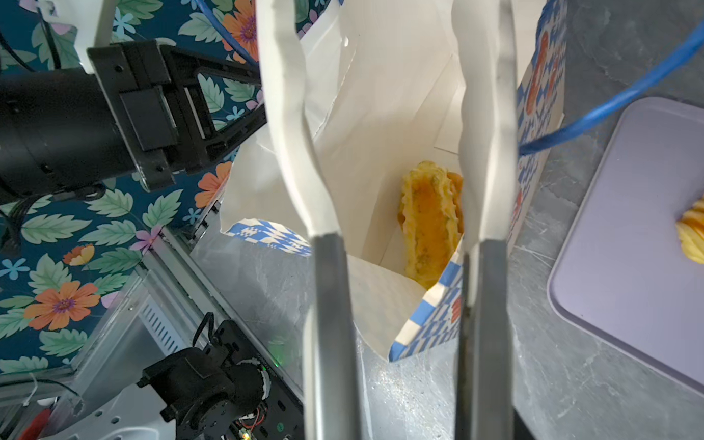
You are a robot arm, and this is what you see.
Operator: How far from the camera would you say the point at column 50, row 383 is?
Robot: 669 mm.
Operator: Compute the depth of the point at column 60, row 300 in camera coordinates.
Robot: 630 mm.
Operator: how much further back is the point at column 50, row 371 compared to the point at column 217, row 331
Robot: 120 mm.
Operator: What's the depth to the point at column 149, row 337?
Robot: 636 mm.
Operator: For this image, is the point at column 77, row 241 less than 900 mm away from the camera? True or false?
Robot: True.
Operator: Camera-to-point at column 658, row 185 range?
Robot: 337 mm.
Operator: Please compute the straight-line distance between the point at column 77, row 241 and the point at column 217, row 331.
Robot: 248 mm.
